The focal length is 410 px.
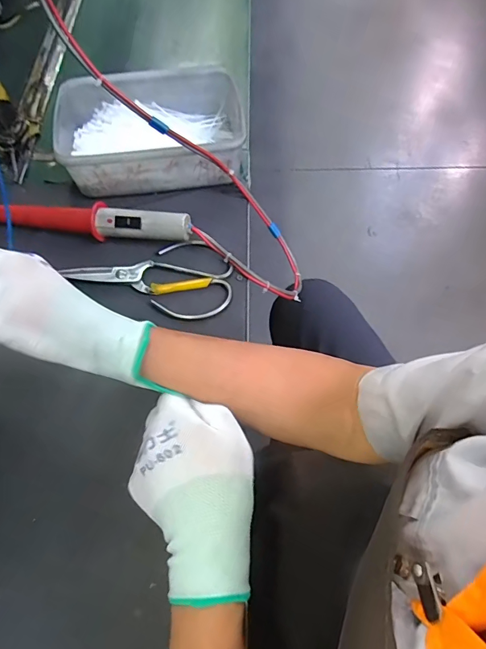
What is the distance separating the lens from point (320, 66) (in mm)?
1768

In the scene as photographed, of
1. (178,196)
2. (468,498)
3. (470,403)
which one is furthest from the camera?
(178,196)

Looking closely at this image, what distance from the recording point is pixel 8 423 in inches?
15.58

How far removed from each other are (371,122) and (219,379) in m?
1.885

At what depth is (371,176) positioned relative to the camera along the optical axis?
150.1 centimetres

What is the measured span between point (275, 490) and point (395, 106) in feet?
6.180

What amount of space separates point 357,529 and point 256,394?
0.641 feet

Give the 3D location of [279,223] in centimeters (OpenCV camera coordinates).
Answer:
(12.2, -33.6, 136.0)

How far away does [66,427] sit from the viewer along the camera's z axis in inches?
16.05

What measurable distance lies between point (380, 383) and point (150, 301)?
26.4 centimetres

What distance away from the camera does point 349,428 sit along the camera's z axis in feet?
1.083

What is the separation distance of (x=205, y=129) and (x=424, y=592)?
0.563m

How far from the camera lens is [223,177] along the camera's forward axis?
51.9 cm

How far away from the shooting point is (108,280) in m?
0.454

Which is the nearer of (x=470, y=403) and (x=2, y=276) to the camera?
(x=470, y=403)

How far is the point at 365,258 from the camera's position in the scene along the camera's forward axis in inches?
54.32

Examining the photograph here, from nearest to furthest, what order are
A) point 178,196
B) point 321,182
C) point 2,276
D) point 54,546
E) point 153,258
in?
point 2,276 → point 54,546 → point 153,258 → point 178,196 → point 321,182

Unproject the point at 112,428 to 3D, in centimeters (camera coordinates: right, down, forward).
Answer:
(-13.5, 10.8, 41.8)

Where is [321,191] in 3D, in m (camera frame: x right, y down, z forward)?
(0.275, -0.464, 1.431)

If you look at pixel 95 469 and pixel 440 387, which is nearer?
pixel 440 387

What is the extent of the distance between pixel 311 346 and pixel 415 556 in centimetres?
40.0

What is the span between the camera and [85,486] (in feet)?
1.253
